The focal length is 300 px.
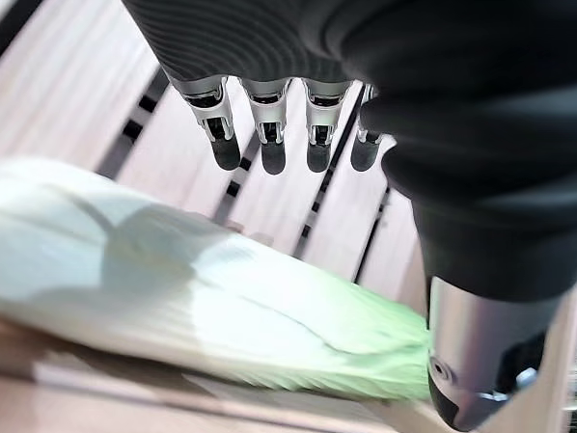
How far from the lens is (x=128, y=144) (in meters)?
0.191

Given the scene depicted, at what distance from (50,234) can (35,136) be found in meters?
0.090

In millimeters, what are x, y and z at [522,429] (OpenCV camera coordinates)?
(154, 140, 187)

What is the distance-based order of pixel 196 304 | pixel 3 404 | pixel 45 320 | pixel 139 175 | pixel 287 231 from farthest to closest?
1. pixel 287 231
2. pixel 139 175
3. pixel 196 304
4. pixel 45 320
5. pixel 3 404

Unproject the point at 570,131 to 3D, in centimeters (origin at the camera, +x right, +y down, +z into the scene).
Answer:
(3.6, -1.1, 3.9)

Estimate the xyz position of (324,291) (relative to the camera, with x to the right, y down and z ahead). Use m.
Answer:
(0.021, 0.045, 0.176)

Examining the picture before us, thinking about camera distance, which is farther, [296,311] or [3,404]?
[296,311]

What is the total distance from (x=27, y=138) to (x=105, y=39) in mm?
72

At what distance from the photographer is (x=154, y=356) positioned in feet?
0.388

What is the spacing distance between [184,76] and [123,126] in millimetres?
109

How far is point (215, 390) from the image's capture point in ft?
0.438

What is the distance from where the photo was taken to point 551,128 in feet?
0.128

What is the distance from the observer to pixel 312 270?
0.613 ft

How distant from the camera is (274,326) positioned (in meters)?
0.145

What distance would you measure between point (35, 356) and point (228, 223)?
135 millimetres

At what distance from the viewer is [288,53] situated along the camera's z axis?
8.3 centimetres

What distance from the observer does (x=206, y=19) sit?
0.237 feet

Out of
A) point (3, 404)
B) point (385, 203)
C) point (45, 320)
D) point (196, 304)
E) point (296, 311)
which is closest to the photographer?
point (3, 404)

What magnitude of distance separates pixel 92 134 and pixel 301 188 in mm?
144

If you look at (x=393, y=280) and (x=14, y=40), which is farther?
(x=393, y=280)

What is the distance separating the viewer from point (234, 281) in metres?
0.139

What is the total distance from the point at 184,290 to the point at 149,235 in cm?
2.7

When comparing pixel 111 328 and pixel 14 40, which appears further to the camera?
pixel 14 40
